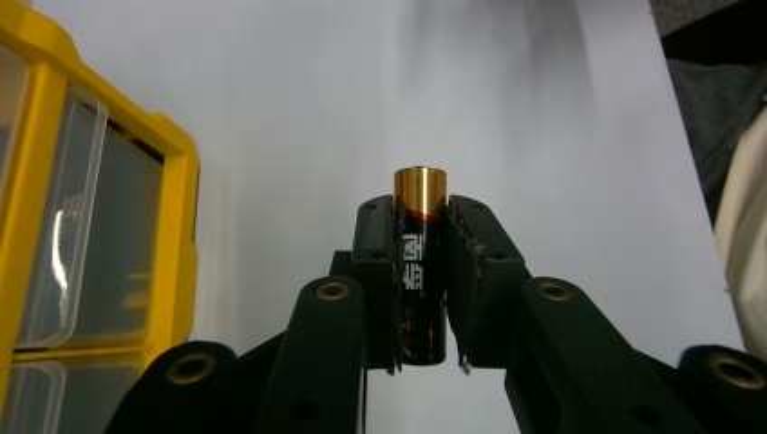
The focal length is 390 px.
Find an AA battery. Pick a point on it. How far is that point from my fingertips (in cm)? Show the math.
Where the fingertips would meet: at (416, 243), depth ≈ 11.4 cm
AA battery: at (418, 181), depth ≈ 9.6 cm
Forward = object depth - fingertip depth = 9.6 - 11.4 = -1.8 cm
Right of the fingertips ≈ -0.1 cm
Down from the fingertips ≈ -1.6 cm
Straight-line distance = sqrt(forward^2 + right^2 + down^2) = sqrt((-1.8)^2 + (-0.1)^2 + (-1.6)^2) = 2.4 cm
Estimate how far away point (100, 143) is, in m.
0.18
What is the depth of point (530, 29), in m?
0.29
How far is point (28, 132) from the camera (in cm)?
15.7
